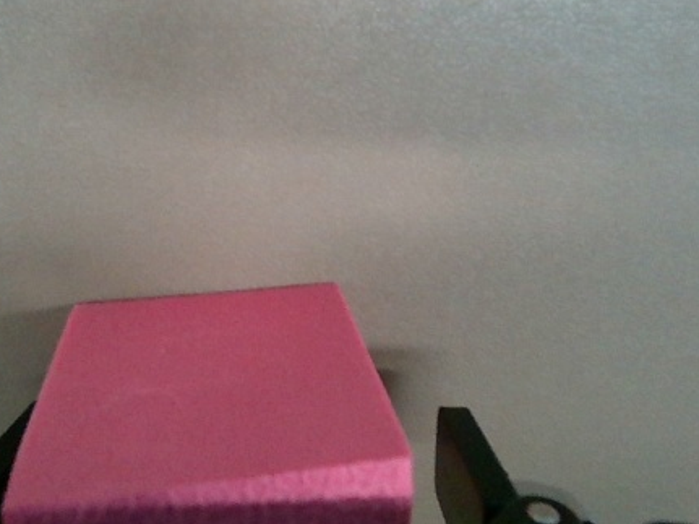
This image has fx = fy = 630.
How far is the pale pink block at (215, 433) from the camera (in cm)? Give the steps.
Physical span: about 6.0 cm
Edge pixels: (26, 433), (403, 433)
Apparent span = 403 - 26 = 377 px
Depth = focal length * physical span / apparent span = 630 * 6.0 / 377 = 10.0 cm
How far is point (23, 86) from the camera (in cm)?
12.3
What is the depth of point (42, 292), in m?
0.137
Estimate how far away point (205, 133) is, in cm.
13.0
